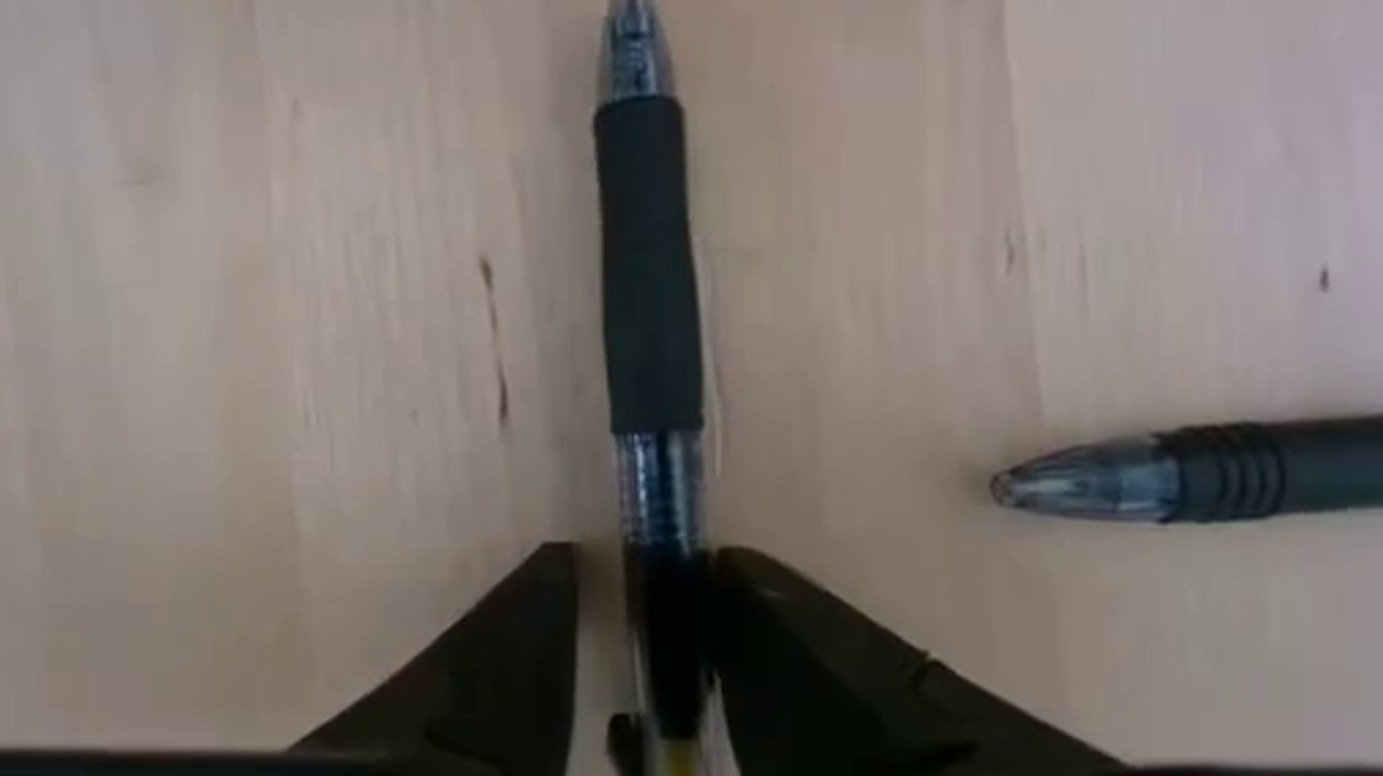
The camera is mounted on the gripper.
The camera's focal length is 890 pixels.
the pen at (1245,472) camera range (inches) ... 3.5
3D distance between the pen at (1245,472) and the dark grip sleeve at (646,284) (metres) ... 0.065
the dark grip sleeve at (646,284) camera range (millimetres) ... 86
